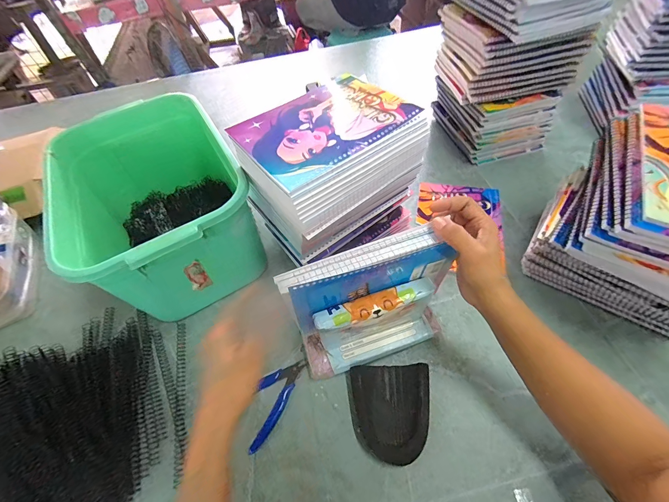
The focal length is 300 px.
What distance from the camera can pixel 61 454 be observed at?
35.4 cm

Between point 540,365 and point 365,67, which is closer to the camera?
point 540,365

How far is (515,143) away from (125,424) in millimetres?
815

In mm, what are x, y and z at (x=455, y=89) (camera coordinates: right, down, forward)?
(232, -311, 585)

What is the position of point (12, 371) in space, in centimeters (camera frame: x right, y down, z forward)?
(-43.0, 16.2, 40.6)

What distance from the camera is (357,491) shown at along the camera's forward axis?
354 millimetres

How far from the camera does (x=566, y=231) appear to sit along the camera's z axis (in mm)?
365

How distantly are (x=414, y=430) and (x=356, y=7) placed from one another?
2.03 meters

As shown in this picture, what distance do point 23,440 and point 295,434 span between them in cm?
31.0

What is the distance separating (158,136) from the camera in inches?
22.69

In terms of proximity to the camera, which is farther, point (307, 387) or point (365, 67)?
point (365, 67)

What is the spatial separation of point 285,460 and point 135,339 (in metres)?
0.30

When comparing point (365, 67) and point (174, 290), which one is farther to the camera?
point (365, 67)

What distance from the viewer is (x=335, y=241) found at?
415mm

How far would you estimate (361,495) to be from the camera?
0.35 meters

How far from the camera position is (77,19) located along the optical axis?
5.389 feet

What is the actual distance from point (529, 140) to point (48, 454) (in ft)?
2.97

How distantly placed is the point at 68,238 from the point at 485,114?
68.5 centimetres

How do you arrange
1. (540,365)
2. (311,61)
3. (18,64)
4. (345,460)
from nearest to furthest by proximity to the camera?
(540,365)
(345,460)
(311,61)
(18,64)

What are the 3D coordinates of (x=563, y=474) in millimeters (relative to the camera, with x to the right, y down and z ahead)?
(259, 253, 344)

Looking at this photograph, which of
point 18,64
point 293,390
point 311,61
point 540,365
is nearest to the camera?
point 540,365

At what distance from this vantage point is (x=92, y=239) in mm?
445

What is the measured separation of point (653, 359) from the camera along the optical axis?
1.328ft
